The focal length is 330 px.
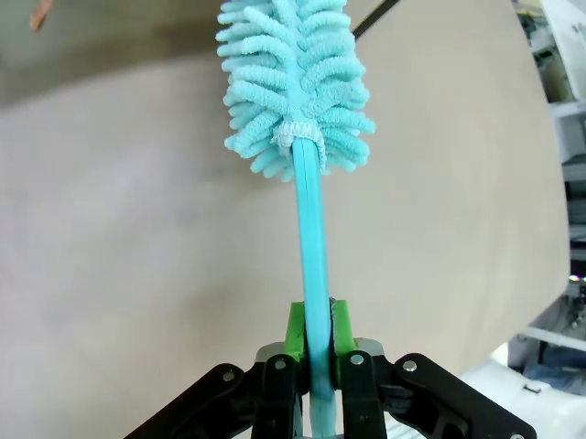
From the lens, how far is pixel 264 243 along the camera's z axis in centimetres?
27.5

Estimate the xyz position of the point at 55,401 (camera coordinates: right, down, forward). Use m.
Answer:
(-0.216, 0.158, 0.210)

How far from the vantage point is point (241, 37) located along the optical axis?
13.4 centimetres

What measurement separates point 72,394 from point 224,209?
21.8cm

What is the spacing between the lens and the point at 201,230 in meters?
0.258

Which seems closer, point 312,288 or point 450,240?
point 312,288

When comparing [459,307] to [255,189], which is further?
[459,307]

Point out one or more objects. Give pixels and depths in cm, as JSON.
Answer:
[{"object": "duster", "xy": [294, 82], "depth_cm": 12.4}]

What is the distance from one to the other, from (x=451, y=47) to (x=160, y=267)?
0.416m

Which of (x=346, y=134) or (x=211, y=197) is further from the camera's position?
(x=211, y=197)

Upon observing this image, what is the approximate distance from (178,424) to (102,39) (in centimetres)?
29.4

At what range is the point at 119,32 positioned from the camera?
0.227 m

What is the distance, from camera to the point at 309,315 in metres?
0.120

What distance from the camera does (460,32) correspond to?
35.8 cm

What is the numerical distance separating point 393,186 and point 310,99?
212 mm

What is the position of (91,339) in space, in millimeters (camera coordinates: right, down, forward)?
(-169, 95, 225)

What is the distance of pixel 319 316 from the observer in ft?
0.390

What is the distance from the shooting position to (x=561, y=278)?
46.1cm
